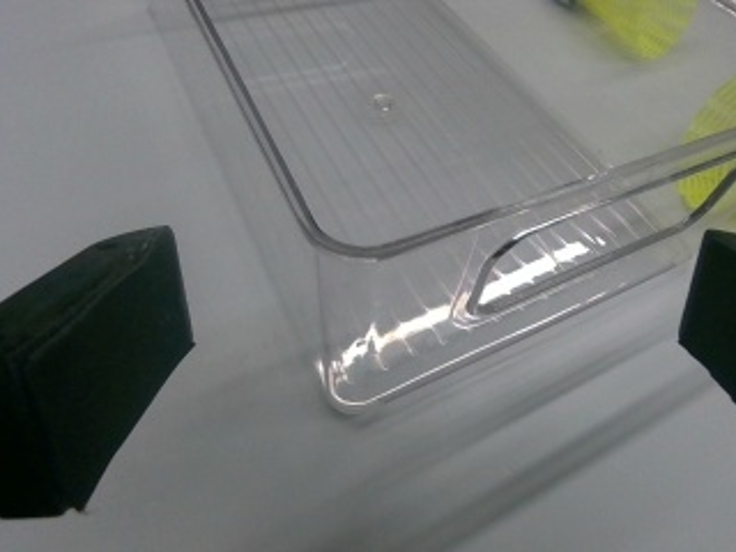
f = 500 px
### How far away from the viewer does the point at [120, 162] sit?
29.6 centimeters.

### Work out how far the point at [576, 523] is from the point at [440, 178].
21.9 centimeters.

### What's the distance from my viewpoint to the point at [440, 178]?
33.6 centimeters.

